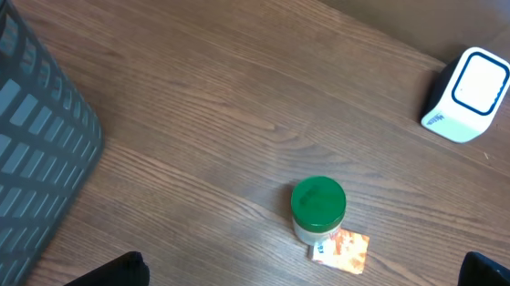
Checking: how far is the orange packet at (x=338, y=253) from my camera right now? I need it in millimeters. 403 mm
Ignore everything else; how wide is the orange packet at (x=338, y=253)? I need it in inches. 2.6 in
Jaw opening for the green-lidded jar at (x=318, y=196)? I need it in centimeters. 6.2 cm
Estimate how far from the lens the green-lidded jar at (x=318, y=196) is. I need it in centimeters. 35.4 cm
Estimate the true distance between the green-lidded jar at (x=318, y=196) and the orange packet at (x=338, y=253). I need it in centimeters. 10.2 cm
